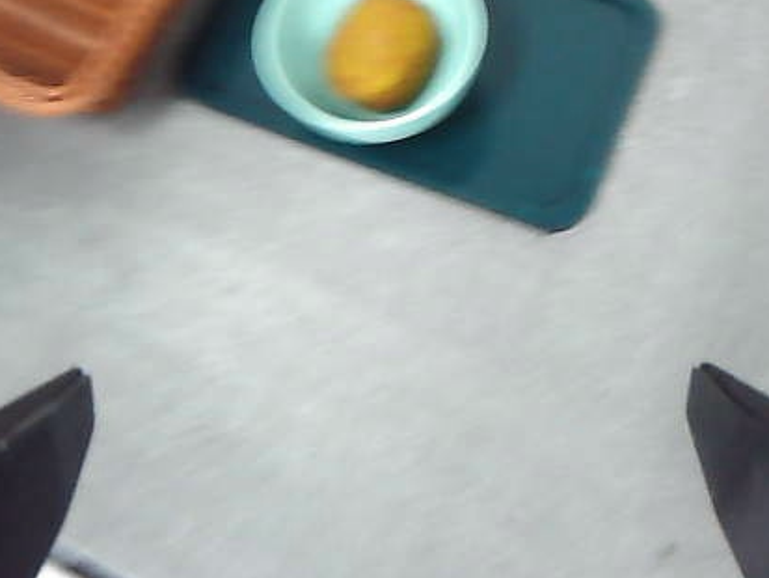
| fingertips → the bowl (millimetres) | 381 |
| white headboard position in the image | not in frame |
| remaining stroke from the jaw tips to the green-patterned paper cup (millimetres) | green-patterned paper cup not visible |
